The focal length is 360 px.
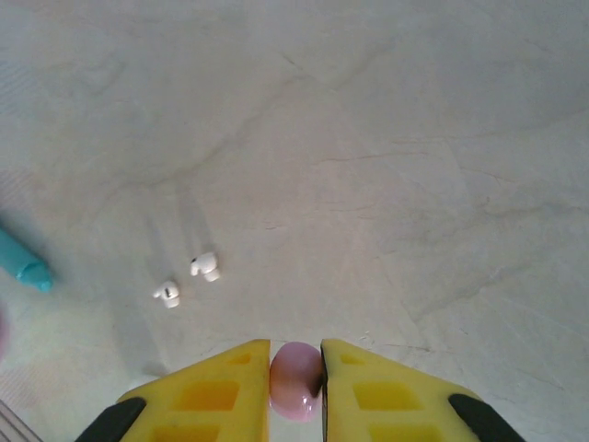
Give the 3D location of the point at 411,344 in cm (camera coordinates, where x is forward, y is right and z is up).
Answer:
(20.7, 7.0, -7.0)

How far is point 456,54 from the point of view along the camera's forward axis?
189 mm

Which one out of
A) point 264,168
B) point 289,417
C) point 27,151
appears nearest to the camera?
point 289,417

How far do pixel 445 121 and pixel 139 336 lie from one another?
0.322 meters

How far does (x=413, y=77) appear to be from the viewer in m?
0.201

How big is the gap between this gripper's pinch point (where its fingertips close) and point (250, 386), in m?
0.028

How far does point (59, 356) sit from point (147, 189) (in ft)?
0.883

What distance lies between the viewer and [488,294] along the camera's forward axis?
0.185m

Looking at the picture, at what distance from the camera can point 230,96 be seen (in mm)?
274

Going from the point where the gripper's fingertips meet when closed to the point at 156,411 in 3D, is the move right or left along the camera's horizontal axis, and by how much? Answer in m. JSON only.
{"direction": "left", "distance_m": 0.024}

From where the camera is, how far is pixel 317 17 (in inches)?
9.14

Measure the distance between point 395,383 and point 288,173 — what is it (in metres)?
0.192

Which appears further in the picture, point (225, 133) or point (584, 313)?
point (225, 133)

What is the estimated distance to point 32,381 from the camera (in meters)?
0.482

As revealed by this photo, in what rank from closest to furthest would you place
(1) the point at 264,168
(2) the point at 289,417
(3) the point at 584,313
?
(2) the point at 289,417, (3) the point at 584,313, (1) the point at 264,168

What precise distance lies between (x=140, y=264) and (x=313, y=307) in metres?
0.188

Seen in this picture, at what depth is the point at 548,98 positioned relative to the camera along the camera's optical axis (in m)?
0.168

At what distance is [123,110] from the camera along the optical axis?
1.145ft

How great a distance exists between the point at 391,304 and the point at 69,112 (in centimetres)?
40.2

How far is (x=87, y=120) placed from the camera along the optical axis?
15.15 inches

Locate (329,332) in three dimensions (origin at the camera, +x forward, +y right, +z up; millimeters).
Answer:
(236, 25, -72)

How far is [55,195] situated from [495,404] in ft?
1.556

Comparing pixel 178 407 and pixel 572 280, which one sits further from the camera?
pixel 572 280

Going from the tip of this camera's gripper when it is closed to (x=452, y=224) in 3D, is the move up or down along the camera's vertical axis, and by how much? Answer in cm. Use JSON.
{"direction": "up", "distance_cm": 3.4}

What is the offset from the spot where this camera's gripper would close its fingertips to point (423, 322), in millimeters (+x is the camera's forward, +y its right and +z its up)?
(110, 74, -22)

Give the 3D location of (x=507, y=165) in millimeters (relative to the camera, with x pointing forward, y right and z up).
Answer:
(178, 108, 28)

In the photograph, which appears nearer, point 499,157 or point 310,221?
point 499,157
